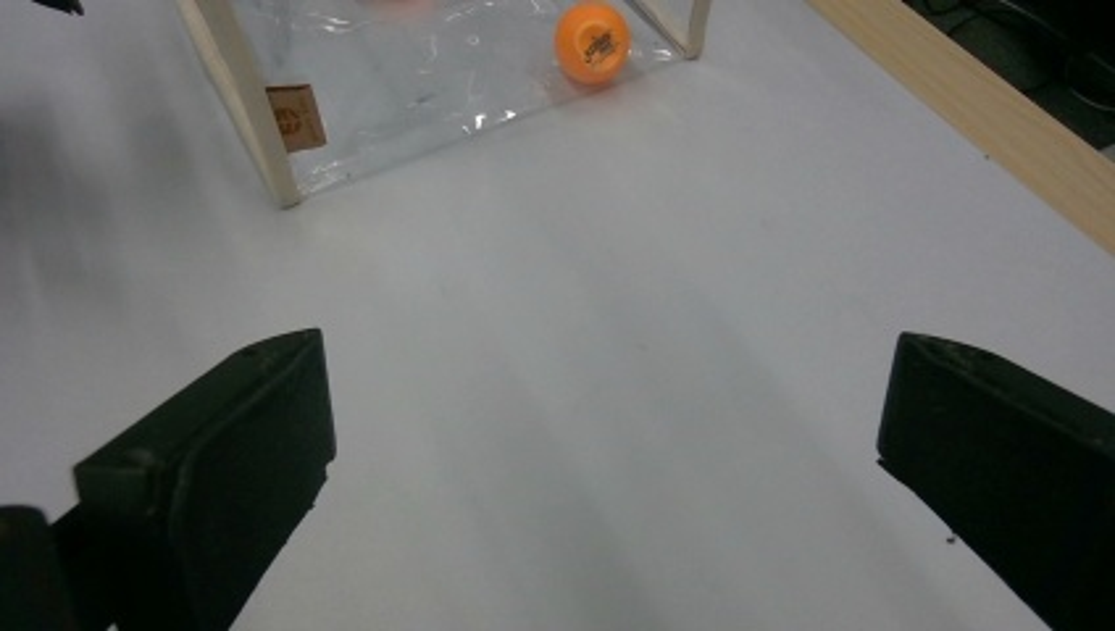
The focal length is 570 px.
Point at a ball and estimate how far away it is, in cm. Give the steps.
Position in the image: (593, 43)
Endpoints: (553, 44), (629, 44)
Size in pixels = 629 - 553 = 76 px
Real size ~ 4.0 cm
Distance = focal length * real size / size in pixels = 570 * 4.0 / 76 = 30.0 cm
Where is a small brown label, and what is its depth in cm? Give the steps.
Position in the image: (295, 119)
Endpoints: (287, 86), (308, 148)
Size in pixels = sqrt((308 - 287)**2 + (148 - 86)**2) = 65 px
Real size ~ 2.8 cm
Distance = focal length * real size / size in pixels = 570 * 2.8 / 65 = 24.6 cm
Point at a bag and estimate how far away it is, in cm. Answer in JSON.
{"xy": [395, 90], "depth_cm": 31.1}
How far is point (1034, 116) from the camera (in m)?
0.364
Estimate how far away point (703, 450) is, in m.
0.228
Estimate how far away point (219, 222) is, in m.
0.265
